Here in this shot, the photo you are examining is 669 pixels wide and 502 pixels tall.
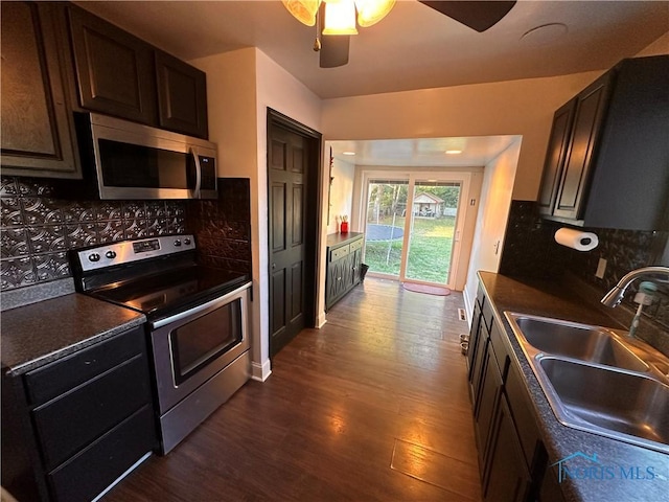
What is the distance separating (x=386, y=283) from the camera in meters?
4.77

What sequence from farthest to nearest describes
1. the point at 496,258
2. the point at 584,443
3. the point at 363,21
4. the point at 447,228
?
the point at 447,228, the point at 496,258, the point at 363,21, the point at 584,443

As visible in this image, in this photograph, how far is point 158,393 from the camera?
1479 millimetres

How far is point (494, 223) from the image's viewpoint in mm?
2750

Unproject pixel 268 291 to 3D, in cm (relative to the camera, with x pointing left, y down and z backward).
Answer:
(55, 33, -222)

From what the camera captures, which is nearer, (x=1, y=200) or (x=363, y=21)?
(x=363, y=21)

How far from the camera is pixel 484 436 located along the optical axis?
146 centimetres

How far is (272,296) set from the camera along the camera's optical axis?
92.6 inches

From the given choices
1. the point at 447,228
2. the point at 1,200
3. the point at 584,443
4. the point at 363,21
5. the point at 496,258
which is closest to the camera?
the point at 584,443

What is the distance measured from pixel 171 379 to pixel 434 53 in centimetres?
250

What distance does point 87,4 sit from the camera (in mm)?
1379

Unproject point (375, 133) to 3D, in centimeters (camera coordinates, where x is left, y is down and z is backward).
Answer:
(-37, -106, -243)

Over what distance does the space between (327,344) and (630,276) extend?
7.51 ft

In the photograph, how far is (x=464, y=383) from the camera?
2.28 m

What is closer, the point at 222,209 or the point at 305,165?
the point at 222,209

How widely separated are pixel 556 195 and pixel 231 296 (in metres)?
2.24

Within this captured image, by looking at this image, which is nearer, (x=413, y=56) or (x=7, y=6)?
(x=7, y=6)

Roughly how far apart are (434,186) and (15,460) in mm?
5002

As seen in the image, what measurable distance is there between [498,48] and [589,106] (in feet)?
1.96

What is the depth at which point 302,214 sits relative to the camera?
9.00 ft

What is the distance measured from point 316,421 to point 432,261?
12.0 ft

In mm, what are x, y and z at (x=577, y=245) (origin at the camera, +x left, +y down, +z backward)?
(-1430, -34, -1589)

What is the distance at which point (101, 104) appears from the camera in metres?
1.38
